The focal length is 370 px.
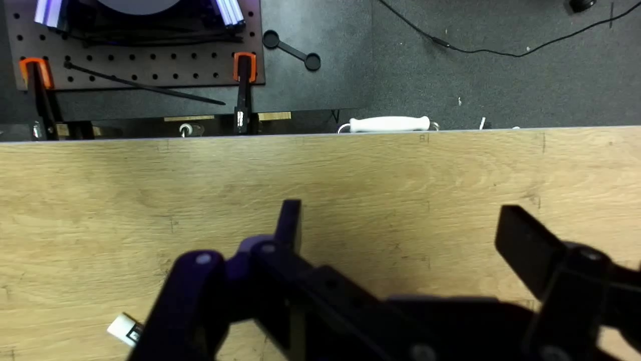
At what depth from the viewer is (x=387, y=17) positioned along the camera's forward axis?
4.134ft

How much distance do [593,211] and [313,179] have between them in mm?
320

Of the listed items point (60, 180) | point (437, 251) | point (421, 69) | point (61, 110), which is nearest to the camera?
point (60, 180)

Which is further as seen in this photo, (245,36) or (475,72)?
(475,72)

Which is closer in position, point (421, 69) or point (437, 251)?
point (437, 251)

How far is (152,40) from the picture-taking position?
18.38 inches

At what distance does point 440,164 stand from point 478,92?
110.3cm

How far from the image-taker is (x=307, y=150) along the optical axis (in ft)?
1.20

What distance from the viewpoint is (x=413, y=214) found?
1.271 feet

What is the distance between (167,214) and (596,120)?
5.364ft

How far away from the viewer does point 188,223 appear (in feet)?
1.18

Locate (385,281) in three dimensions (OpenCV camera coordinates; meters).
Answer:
(0.066, 0.107, 0.393)

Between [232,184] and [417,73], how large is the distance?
3.617 ft

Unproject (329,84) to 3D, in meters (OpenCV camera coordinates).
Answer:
(0.009, -0.136, 0.518)

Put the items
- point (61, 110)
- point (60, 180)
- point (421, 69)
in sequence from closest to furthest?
point (60, 180), point (61, 110), point (421, 69)

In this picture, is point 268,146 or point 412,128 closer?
point 268,146

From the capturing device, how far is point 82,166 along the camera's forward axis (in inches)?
13.30

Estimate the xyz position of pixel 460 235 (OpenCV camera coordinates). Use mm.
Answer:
(149, 59, 397)

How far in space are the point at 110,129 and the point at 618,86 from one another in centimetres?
171.6

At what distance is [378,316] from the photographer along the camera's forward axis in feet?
0.26

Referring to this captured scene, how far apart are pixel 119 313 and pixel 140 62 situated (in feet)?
1.00

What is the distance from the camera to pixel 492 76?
134.4cm

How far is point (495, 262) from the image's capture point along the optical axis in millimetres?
406
